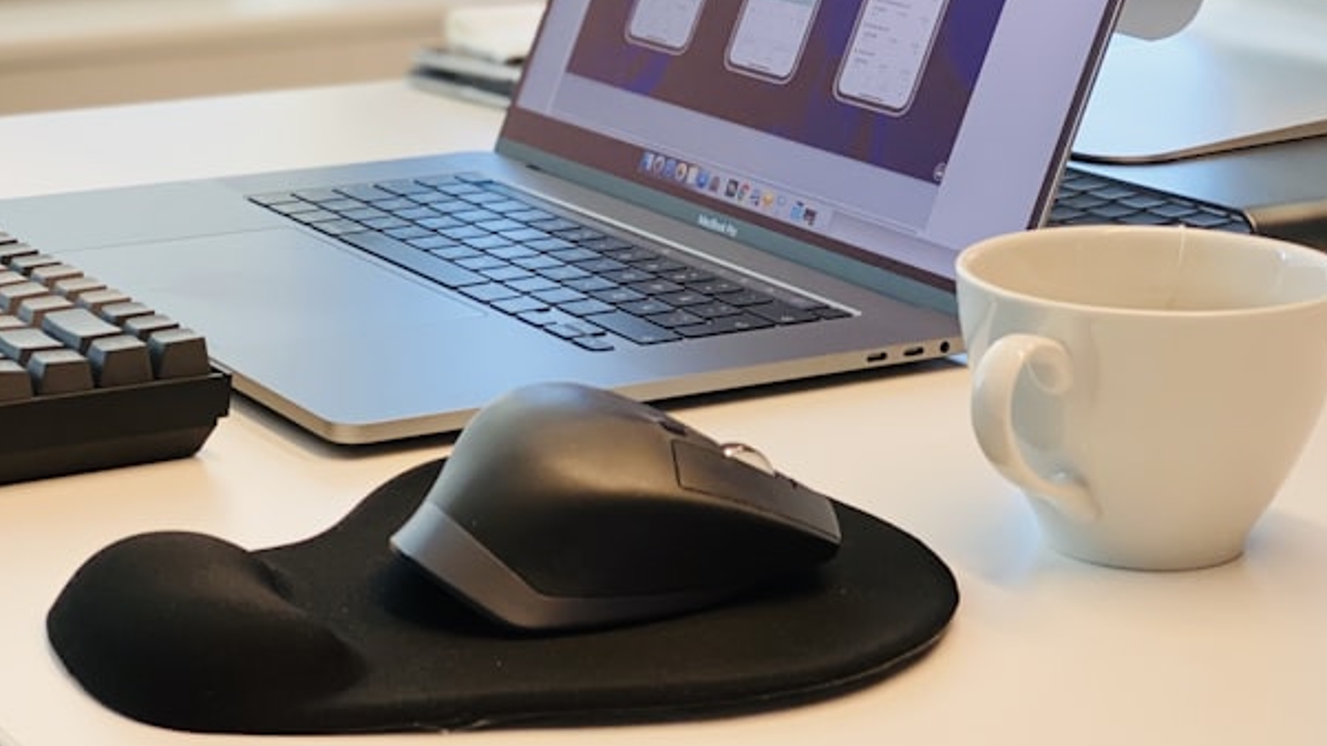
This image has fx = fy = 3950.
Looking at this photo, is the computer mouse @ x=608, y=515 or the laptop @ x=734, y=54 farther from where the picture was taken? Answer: the laptop
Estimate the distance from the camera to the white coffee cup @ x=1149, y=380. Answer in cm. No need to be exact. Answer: approximately 100cm
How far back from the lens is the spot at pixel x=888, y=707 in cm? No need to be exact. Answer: approximately 96cm
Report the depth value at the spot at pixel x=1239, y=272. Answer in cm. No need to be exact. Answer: approximately 106cm
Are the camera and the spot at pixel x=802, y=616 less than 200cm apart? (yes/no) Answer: yes
